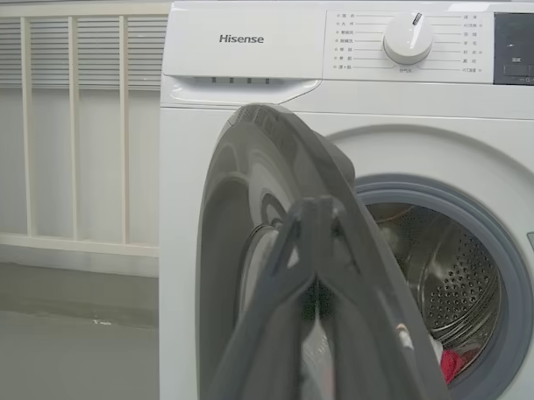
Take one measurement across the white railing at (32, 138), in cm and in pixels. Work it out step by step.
Actual size ≈ 81.3 cm
Edge pixels: (28, 5), (37, 247)
Size in the image = √((37 - 28)² + (247 - 5)²) = 242 px
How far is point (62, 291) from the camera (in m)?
1.42
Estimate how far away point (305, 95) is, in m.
0.50
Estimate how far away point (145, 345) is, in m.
1.28
